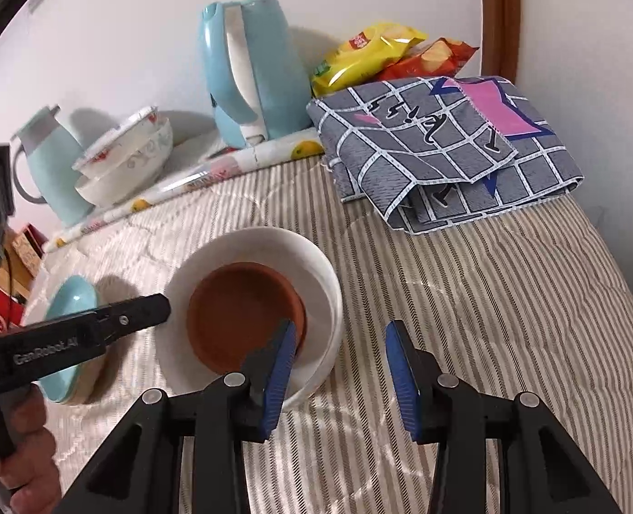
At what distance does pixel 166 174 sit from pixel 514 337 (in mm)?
492

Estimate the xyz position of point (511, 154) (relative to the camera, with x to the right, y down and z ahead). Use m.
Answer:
(0.192, -0.103, 0.216)

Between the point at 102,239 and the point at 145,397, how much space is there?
1.303 feet

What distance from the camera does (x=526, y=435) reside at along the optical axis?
4.6 cm

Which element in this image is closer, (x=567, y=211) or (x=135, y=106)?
(x=567, y=211)

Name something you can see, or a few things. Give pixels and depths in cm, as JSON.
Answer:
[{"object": "striped quilt", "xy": [494, 310], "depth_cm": 17.5}]

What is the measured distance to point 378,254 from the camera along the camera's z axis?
0.739 feet

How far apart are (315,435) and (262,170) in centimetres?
28.7

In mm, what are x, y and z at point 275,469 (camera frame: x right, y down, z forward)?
(-31, 139, 144)

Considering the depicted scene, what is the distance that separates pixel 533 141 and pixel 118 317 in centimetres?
38.2

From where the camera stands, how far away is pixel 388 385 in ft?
0.542

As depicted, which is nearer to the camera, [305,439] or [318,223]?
[305,439]

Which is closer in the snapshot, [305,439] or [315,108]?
[305,439]

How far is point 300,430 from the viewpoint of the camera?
158 mm

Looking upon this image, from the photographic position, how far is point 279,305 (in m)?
0.166

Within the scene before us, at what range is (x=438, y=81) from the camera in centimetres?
24.2

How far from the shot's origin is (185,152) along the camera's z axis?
0.423 meters

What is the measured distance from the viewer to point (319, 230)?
25.4cm
